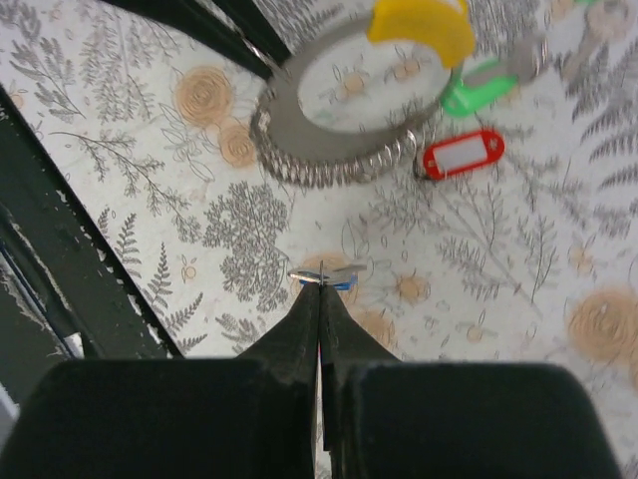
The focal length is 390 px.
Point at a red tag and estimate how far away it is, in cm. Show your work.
Location: (469, 152)
Edge pixels: (424, 165), (503, 140)
Size in the image = sqrt((503 - 424)^2 + (165 - 140)^2) = 83 px
Actual size: about 4.8 cm
Distance = focal length * actual size / size in the image = 390 * 4.8 / 83 = 22.6 cm
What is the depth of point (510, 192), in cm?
23.4
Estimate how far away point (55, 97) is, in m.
0.266
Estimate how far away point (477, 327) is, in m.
0.239
